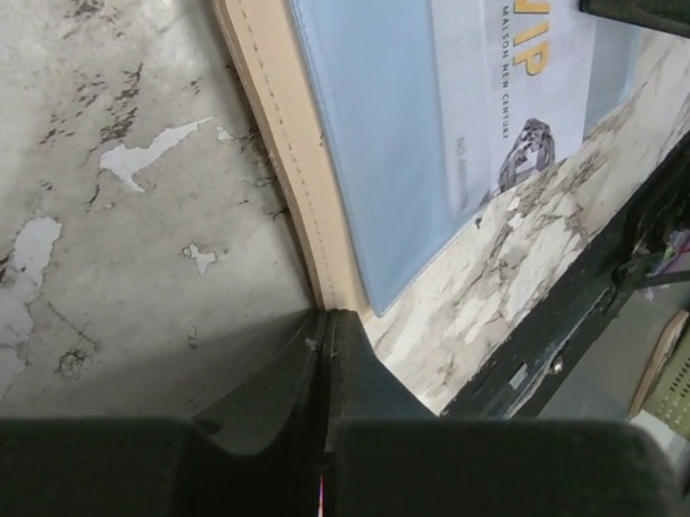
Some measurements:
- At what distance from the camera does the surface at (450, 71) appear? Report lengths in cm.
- That's 13.2 centimetres.
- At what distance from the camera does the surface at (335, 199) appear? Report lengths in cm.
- That's 12.5 centimetres.
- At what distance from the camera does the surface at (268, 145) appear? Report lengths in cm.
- That's 10.9 centimetres.
